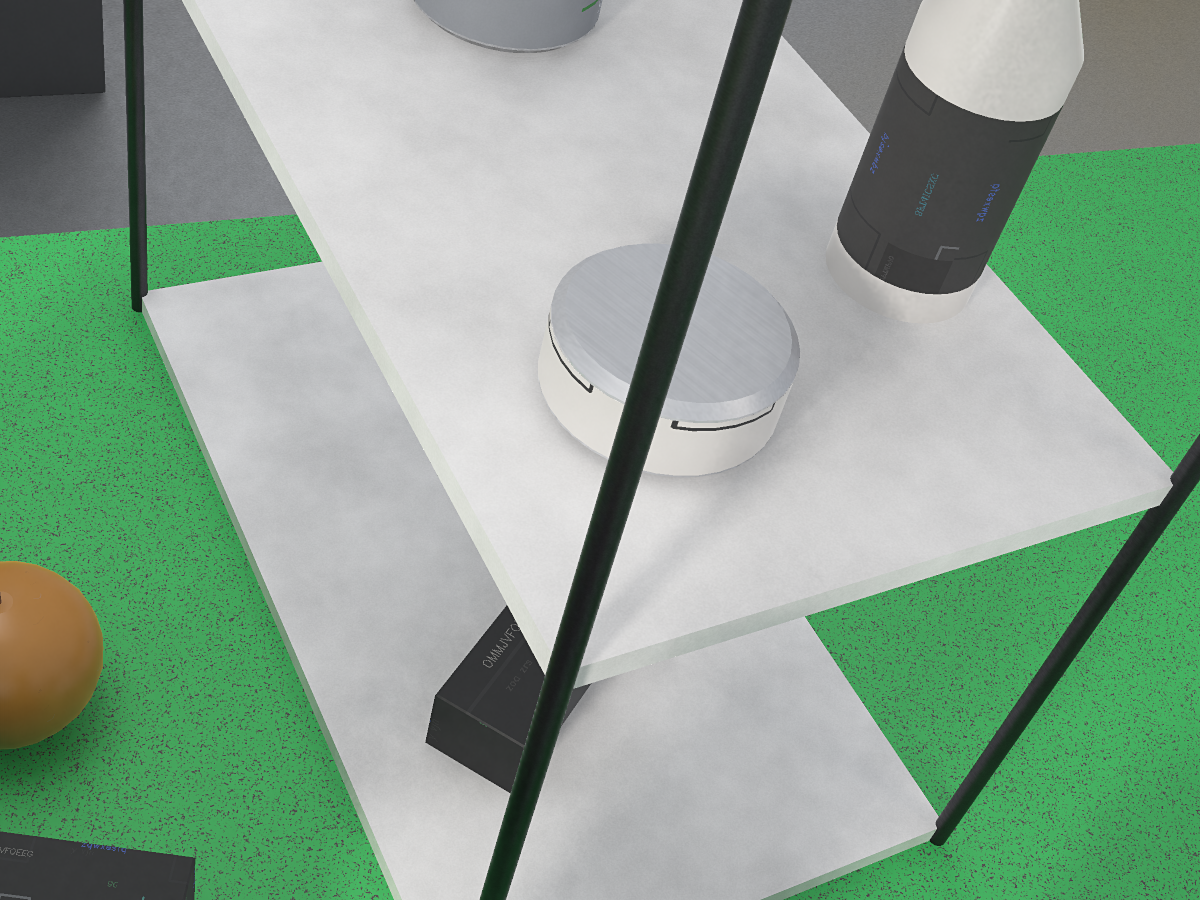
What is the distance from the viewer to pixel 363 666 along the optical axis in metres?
0.742

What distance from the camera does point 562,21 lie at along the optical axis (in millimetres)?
666

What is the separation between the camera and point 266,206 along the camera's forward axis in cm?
220.4

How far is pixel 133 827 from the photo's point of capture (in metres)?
0.677

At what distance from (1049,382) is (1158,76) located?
8.531ft

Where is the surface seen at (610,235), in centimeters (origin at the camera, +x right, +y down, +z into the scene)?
(0.4, -8.2, 60.2)

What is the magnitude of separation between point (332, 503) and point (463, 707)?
163 mm

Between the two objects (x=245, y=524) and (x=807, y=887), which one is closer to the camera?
(x=807, y=887)

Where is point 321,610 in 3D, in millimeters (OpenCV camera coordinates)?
(-134, 77, 759)

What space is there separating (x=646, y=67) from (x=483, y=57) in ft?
0.236

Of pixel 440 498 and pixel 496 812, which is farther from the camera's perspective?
pixel 440 498

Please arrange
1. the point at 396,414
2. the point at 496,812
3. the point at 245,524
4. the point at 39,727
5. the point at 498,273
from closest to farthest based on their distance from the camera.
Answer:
the point at 498,273 → the point at 39,727 → the point at 496,812 → the point at 245,524 → the point at 396,414

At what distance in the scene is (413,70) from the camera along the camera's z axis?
65.0cm

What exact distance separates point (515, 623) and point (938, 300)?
25.3cm

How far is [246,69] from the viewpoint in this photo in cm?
62.9

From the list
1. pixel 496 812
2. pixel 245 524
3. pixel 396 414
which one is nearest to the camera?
pixel 496 812

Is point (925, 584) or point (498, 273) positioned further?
point (925, 584)

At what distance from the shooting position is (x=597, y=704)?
2.471 ft

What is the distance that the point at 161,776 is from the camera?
696 mm

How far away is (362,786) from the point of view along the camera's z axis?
69.9cm

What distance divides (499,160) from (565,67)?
0.252ft

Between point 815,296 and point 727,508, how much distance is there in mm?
121

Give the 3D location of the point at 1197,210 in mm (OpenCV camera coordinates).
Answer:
(444, -178, 1171)
